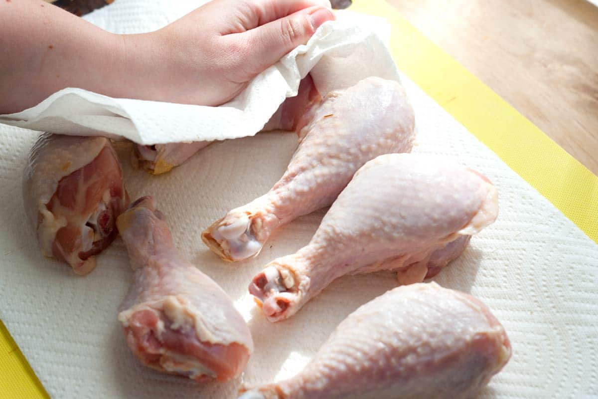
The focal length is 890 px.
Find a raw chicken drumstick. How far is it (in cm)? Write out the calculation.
Location: (383, 229)
Edge pixels: (253, 294), (486, 179)
Span in the image = sqrt((486 - 253)**2 + (294 - 179)**2) = 260 px
True span ~ 12.7 cm
Depth = focal length * true span / span in the image = 890 * 12.7 / 260 = 43.5 cm
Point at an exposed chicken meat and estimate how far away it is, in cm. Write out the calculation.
Location: (320, 163)
Edge pixels: (218, 253), (402, 88)
Span in the image = sqrt((402 - 218)**2 + (253 - 88)**2) = 247 px
True span ~ 12.8 cm
Depth = focal length * true span / span in the image = 890 * 12.8 / 247 = 46.1 cm
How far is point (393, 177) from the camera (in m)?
0.439
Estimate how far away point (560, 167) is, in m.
0.494
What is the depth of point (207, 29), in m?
0.490
